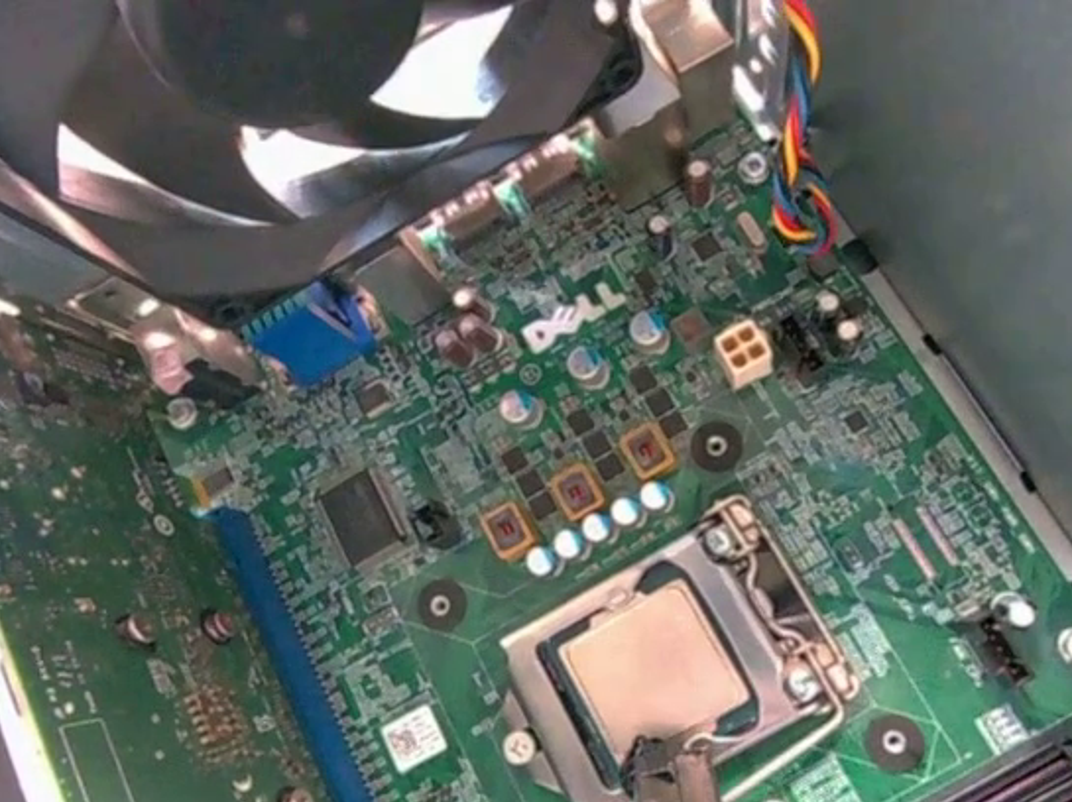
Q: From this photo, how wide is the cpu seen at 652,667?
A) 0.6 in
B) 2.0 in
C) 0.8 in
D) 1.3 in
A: D
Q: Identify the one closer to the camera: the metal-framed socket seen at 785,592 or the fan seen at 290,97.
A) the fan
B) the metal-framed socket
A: A
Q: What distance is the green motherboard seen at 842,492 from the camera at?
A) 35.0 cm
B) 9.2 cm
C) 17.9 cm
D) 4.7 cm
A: C
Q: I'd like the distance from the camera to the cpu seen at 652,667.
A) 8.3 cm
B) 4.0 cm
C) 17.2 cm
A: C
